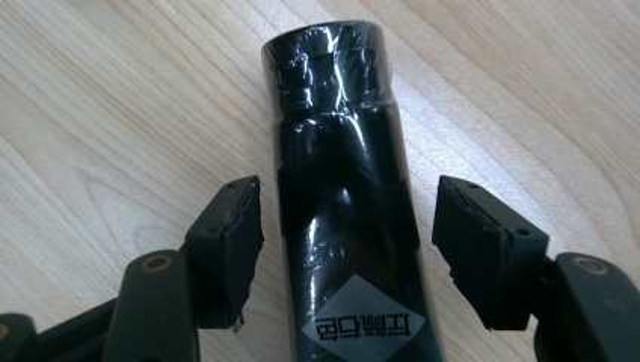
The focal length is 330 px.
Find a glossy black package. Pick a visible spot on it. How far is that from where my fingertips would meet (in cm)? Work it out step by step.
Where the fingertips would meet: pixel (345, 199), depth ≈ 11.2 cm
Glossy black package: pixel (363, 317), depth ≈ 9.4 cm
Ahead = object depth - fingertip depth = 9.4 - 11.2 = -1.8 cm
Right of the fingertips ≈ 0.4 cm
Down from the fingertips ≈ 3.3 cm
Straight-line distance = √(ahead² + right² + down²) = √((-1.8)² + 0.4² + 3.3²) = 3.8 cm
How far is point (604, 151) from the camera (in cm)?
12.2
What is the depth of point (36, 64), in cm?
12.8
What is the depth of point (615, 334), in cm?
4.8
